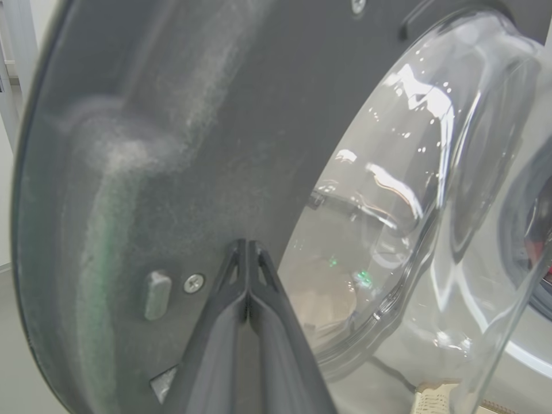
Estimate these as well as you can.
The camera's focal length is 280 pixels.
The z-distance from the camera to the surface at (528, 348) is 39.9 cm.
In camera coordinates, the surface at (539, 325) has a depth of 39.2 cm.
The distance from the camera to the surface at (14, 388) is 44.0 cm.
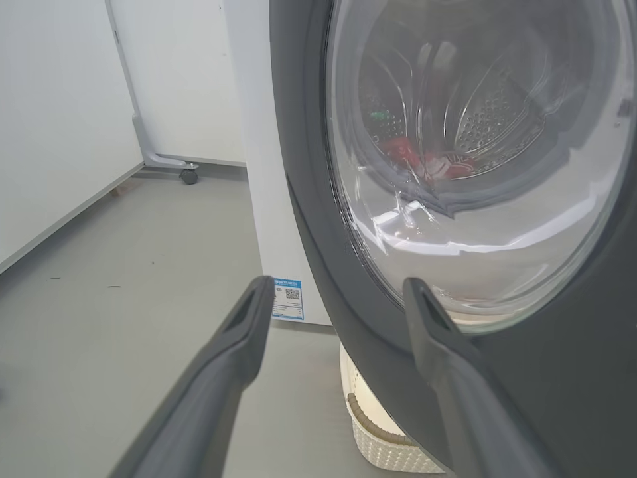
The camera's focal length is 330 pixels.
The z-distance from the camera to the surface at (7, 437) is 48.2 cm.
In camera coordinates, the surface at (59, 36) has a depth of 77.3 cm.
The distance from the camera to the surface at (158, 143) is 109.1 cm.
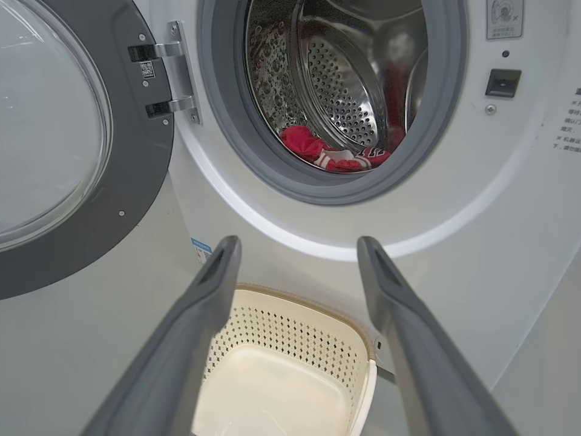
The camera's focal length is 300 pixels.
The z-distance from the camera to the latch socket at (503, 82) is 22.0 cm.
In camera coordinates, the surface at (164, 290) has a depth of 66.0 cm.
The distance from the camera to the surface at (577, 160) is 20.5 cm.
